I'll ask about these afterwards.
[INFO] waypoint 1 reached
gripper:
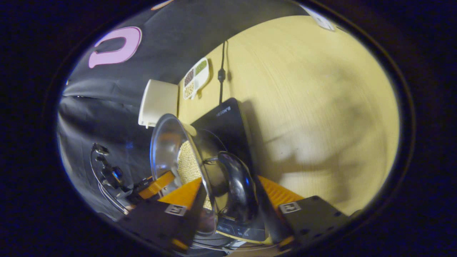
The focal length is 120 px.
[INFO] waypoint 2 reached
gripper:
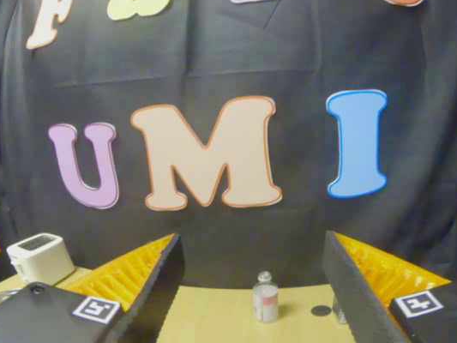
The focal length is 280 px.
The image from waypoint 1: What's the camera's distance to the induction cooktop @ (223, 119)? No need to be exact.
20 centimetres.
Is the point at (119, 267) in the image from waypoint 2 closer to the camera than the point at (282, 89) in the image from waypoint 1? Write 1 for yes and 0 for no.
1
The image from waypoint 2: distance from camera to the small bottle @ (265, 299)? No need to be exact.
59 centimetres.
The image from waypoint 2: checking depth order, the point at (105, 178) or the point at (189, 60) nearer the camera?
The point at (189, 60).
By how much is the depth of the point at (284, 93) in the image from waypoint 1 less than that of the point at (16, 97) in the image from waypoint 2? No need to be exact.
58 centimetres.
